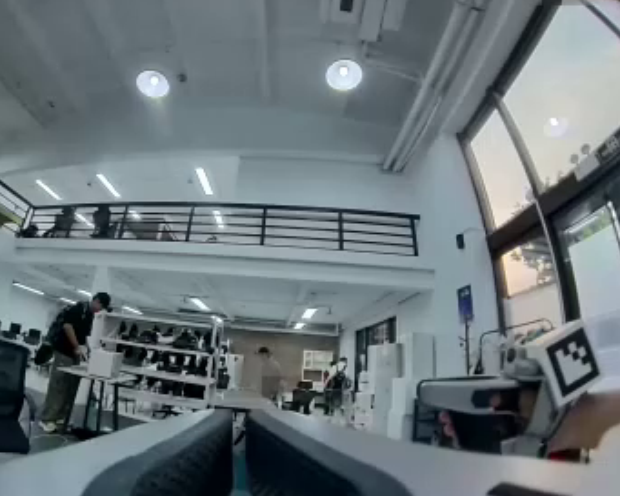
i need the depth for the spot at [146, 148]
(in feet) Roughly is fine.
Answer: 16 feet
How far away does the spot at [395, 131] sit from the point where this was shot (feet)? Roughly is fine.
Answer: 19 feet
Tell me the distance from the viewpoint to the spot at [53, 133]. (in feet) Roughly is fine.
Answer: 15 feet
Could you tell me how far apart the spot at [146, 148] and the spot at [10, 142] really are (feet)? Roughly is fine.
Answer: 15 feet
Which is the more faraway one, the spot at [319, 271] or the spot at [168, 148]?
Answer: the spot at [168, 148]
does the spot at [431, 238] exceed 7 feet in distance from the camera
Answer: yes
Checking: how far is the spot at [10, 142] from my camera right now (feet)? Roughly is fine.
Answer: 14 feet
